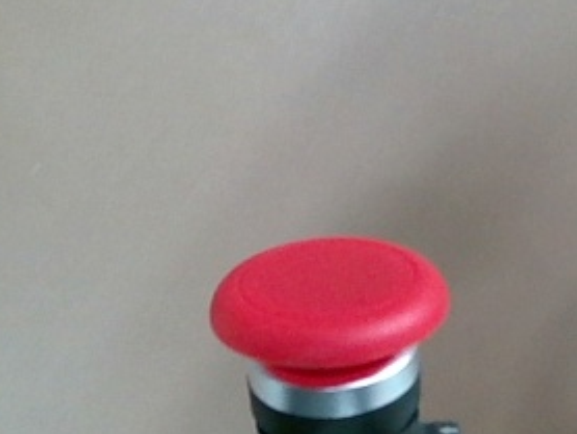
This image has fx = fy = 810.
1. Find the true width of the red button. (in metres) Roughly is fine.
0.04
2. The red button is how far from the camera? (in metres) Roughly is fine.
0.13
